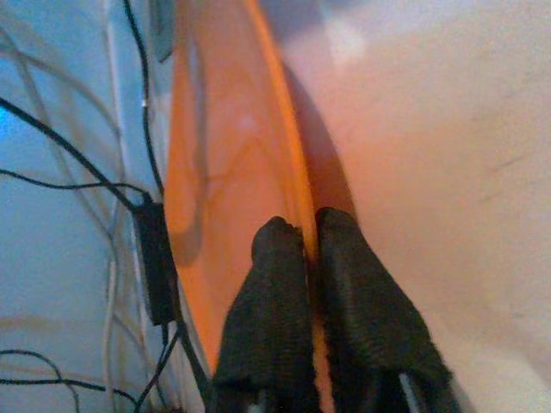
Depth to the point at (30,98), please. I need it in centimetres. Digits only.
33.3
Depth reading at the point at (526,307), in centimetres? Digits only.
7.9
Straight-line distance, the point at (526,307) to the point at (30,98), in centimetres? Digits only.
41.5
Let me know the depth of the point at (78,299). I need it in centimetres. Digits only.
39.1
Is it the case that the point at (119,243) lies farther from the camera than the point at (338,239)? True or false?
true
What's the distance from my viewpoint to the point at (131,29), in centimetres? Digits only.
35.4
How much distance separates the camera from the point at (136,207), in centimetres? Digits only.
35.6
